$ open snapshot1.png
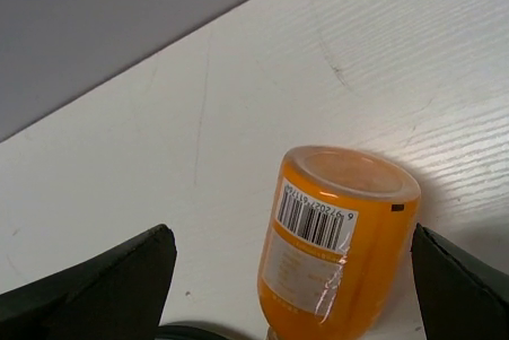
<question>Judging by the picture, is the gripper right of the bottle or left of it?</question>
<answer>Left.</answer>
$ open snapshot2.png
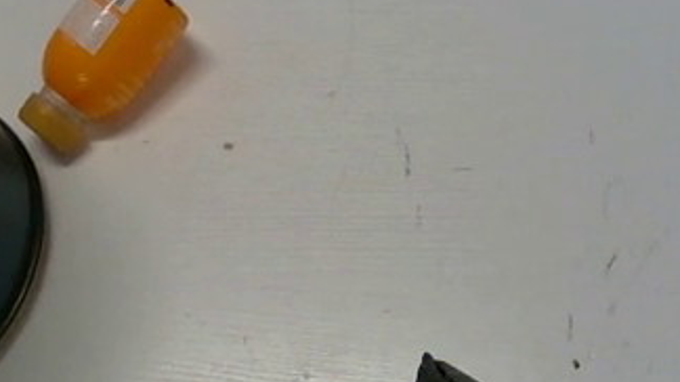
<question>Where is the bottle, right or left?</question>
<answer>Left.</answer>
